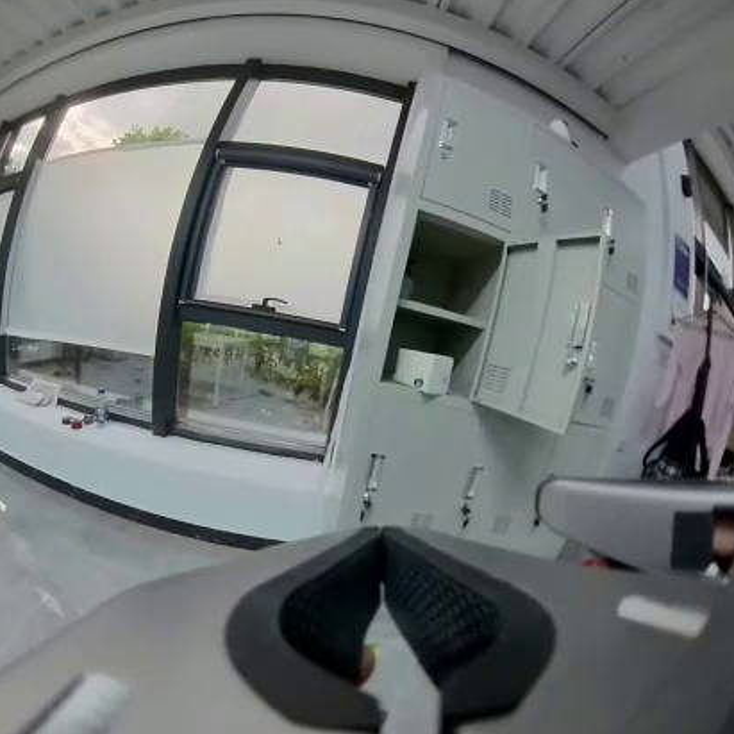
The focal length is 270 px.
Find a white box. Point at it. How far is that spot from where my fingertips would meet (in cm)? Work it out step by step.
Where the fingertips would meet: pixel (388, 519), depth ≈ 11.0 cm
White box: pixel (424, 370), depth ≈ 62.0 cm
Forward = object depth - fingertip depth = 62.0 - 11.0 = 51.0 cm
Right of the fingertips ≈ 11.7 cm
Down from the fingertips ≈ -11.1 cm
Straight-line distance = sqrt(forward^2 + right^2 + down^2) = sqrt(51.0^2 + 11.7^2 + (-11.1)^2) = 53.5 cm
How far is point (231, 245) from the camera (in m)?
1.149
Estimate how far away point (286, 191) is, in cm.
111.6
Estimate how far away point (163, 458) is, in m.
1.022
